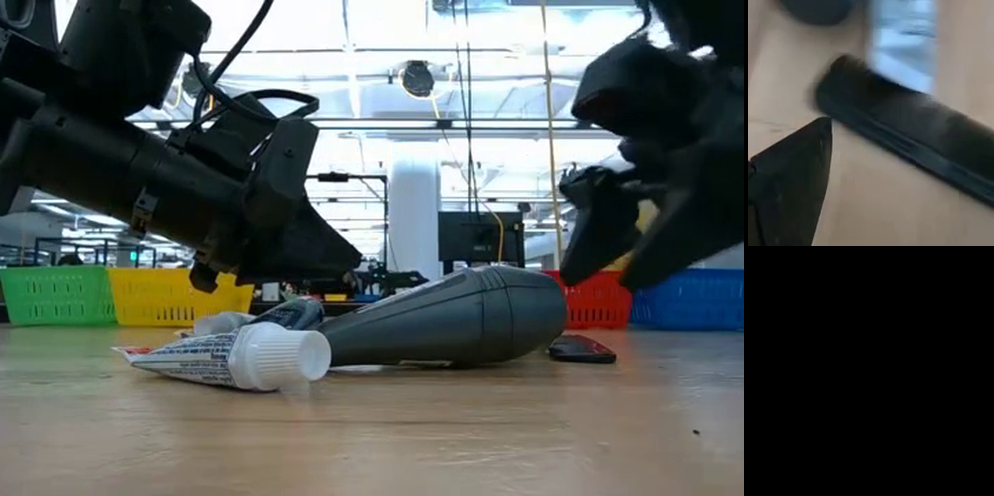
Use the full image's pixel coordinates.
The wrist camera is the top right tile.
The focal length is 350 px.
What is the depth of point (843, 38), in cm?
16.5
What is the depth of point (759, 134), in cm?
14.6
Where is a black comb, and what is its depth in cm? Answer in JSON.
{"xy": [914, 128], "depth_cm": 14.7}
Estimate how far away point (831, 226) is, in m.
0.134
